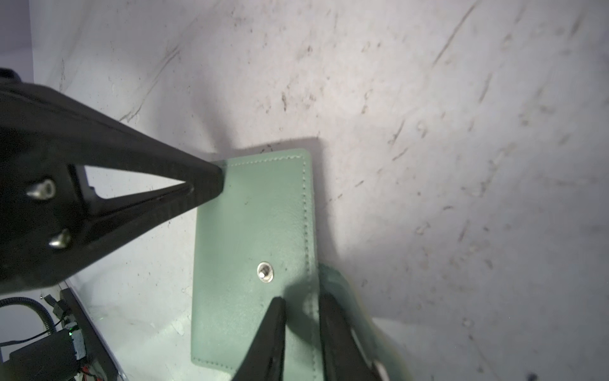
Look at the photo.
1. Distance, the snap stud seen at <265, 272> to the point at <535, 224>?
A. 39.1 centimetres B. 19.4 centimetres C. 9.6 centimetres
C
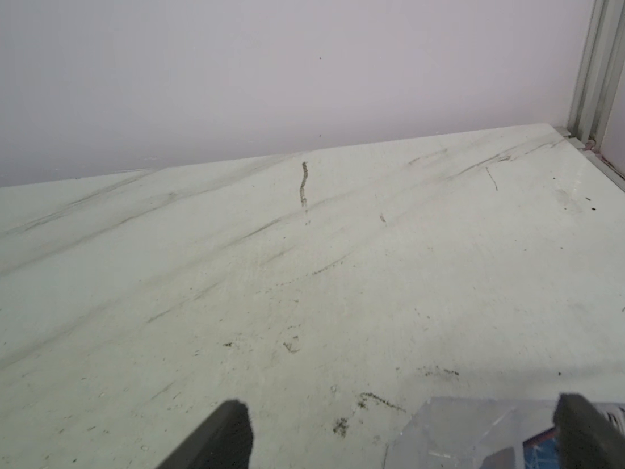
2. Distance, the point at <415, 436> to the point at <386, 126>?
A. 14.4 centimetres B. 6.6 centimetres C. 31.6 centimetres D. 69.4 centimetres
C
